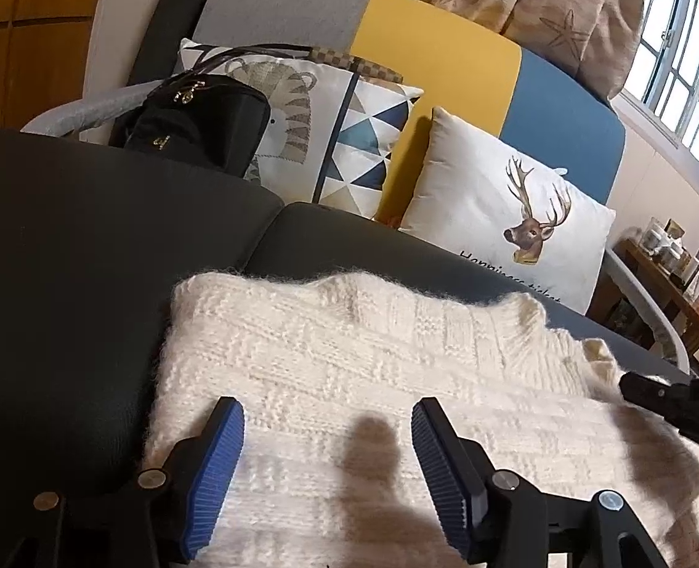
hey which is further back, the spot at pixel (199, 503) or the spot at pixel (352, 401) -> spot at pixel (352, 401)
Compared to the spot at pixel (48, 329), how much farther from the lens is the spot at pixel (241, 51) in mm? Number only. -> 505
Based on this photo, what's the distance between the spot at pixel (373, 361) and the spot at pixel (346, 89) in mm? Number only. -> 620
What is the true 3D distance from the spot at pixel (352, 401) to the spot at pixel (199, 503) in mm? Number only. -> 79
